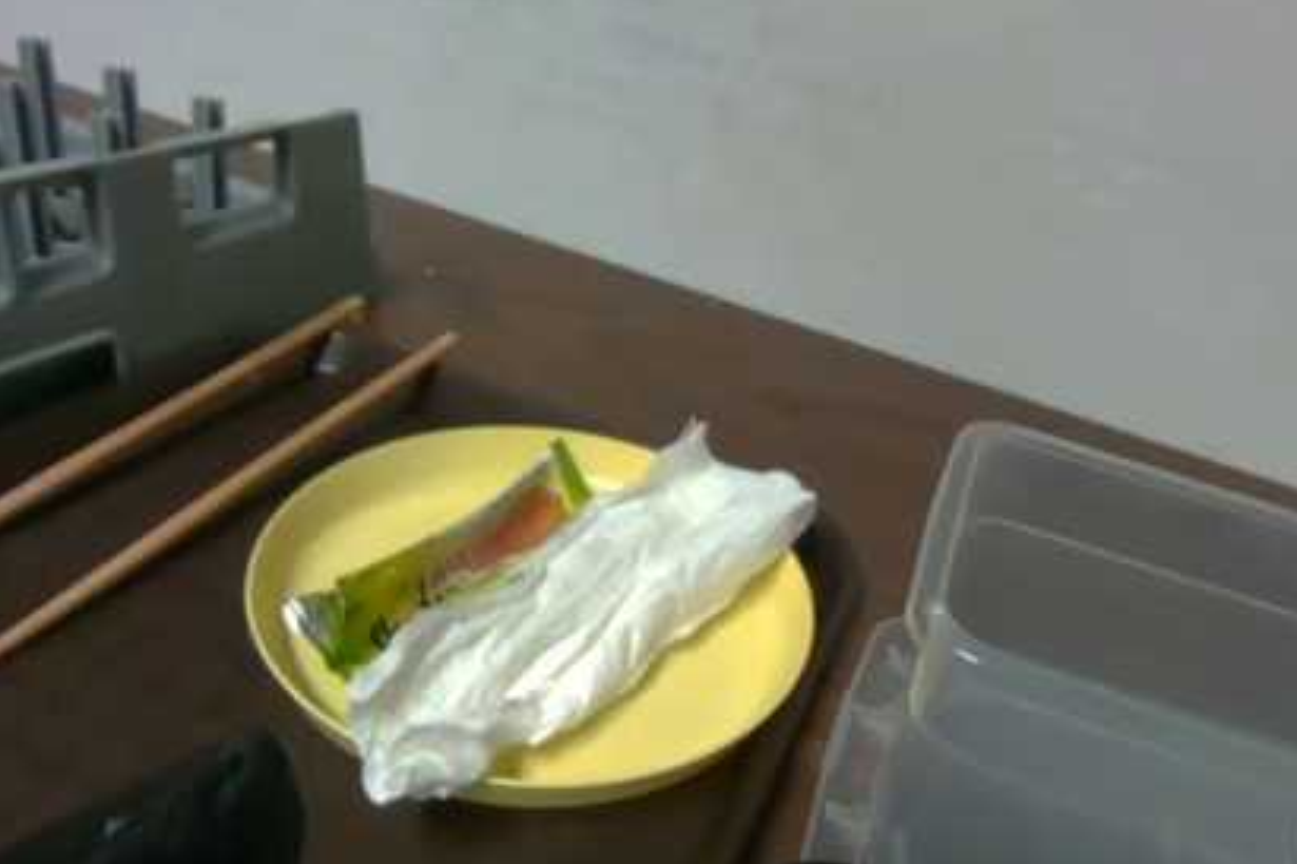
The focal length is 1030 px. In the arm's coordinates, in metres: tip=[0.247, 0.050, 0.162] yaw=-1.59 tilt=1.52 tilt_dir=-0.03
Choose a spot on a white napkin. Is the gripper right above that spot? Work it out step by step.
White napkin: pixel (517, 659)
Spot straight below the gripper: below the picture
Offset right in the picture ≈ -0.060 m
Offset up in the picture ≈ 0.176 m
Picture right, in the arm's axes = (cos(yaw), sin(yaw)) = (cos(-1.59), sin(-1.59)) = (-0.019, -1.000)
Picture up, in the arm's axes = (-sin(yaw), cos(yaw)) = (1.000, -0.019)
Move = offset right × picture right + offset up × picture up = -0.060 × (-0.019, -1.000) + 0.176 × (1.000, -0.019) = (0.177, 0.057) m
Goal = tip + move = (0.247, 0.050) + (0.177, 0.057) = (0.424, 0.107) m
Length of the move = √(0.177² + 0.057²) = 0.186 m
Lined up (within 0.02 m)? 0.186 ≥ 0.02, so no
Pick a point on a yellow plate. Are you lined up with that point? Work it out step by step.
Yellow plate: pixel (409, 485)
Spot straight below the gripper: below the picture
Offset right in the picture ≈ -0.124 m
Offset up in the picture ≈ 0.270 m
Picture right, in the arm's axes = (cos(yaw), sin(yaw)) = (cos(-1.59), sin(-1.59)) = (-0.019, -1.000)
Picture up, in the arm's axes = (-sin(yaw), cos(yaw)) = (1.000, -0.019)
Move = offset right × picture right + offset up × picture up = -0.124 × (-0.019, -1.000) + 0.270 × (1.000, -0.019) = (0.272, 0.119) m
Goal = tip + move = (0.247, 0.050) + (0.272, 0.119) = (0.519, 0.169) m
Length of the move = √(0.272² + 0.119²) = 0.297 m
Lined up (within 0.02 m)? 0.297 ≥ 0.02, so no
